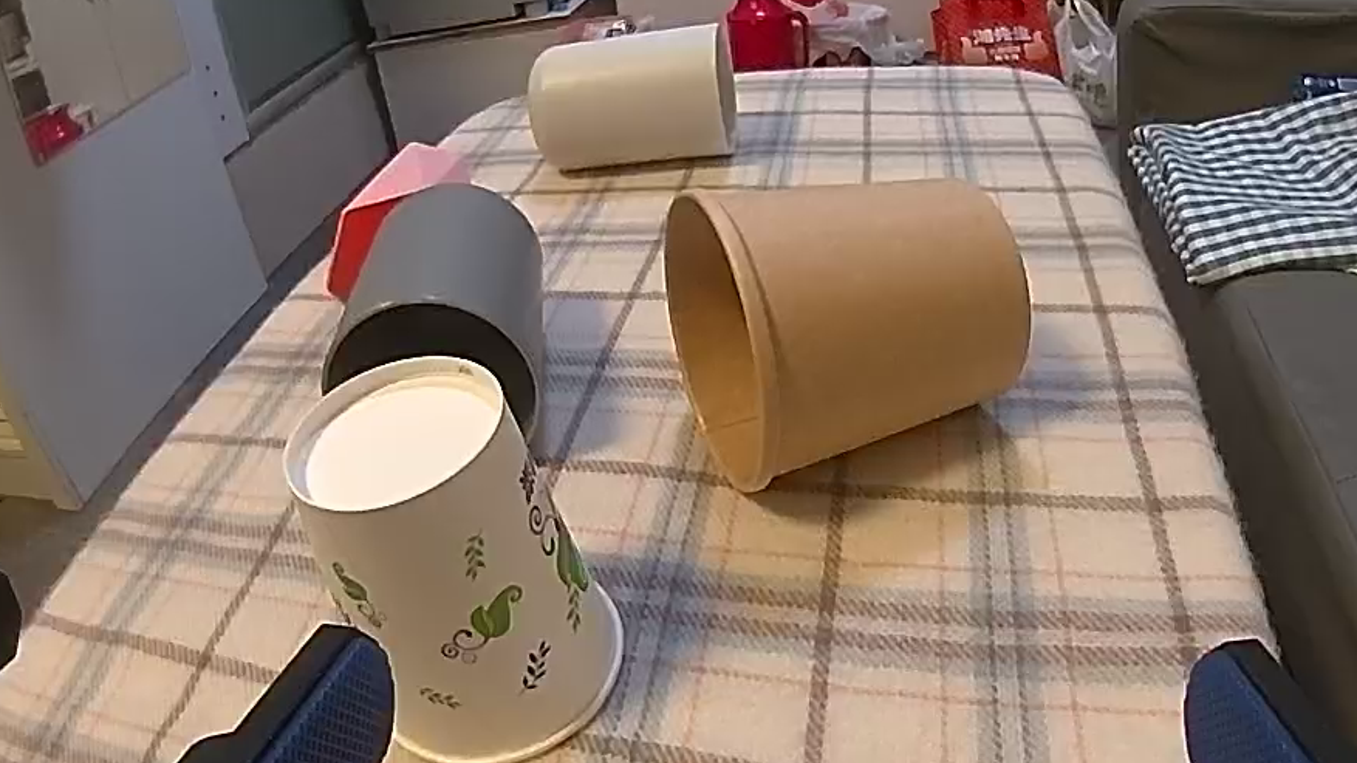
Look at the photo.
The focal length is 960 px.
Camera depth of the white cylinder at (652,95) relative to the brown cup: farther.
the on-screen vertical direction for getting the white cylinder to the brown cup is down
